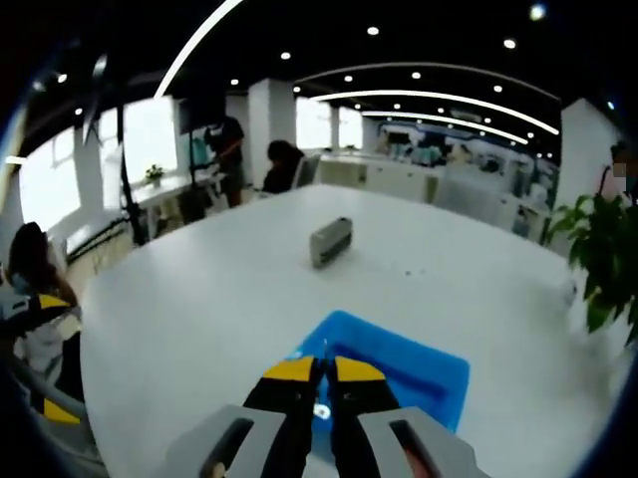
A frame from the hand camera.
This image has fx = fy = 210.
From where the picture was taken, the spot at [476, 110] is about 302 cm away.
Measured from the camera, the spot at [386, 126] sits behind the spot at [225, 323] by 437 cm.
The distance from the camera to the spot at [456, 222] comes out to 64 cm.
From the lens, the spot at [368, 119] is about 488 cm away.
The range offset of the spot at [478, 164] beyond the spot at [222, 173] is 167 cm.
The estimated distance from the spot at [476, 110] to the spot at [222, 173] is 537 cm.
